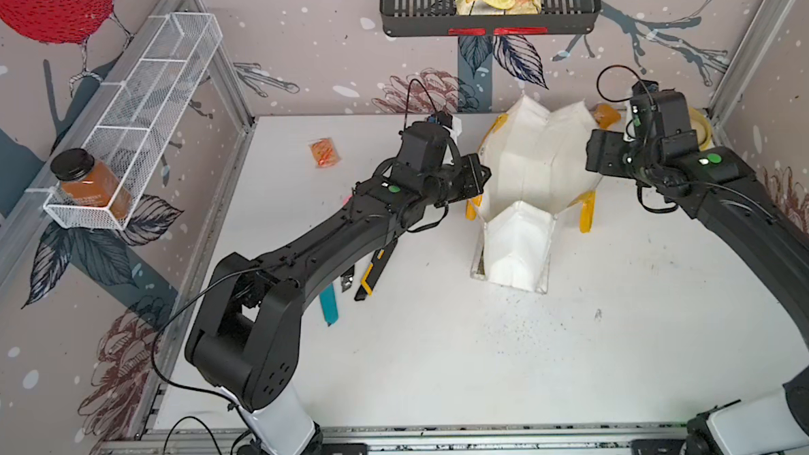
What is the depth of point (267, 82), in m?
1.21
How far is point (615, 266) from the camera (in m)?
0.97
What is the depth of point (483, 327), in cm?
89.3
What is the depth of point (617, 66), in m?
0.62
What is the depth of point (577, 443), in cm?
77.7
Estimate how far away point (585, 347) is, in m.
0.87
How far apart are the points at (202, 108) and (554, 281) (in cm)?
83.9
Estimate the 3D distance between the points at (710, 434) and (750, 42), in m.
0.82
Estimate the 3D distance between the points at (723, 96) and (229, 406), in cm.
119.4
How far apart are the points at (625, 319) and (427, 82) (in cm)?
69.3
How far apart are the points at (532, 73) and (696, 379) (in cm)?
72.4
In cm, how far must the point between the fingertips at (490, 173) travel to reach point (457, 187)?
12.2
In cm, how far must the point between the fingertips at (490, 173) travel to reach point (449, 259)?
21.9
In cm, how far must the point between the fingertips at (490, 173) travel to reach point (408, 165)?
22.6
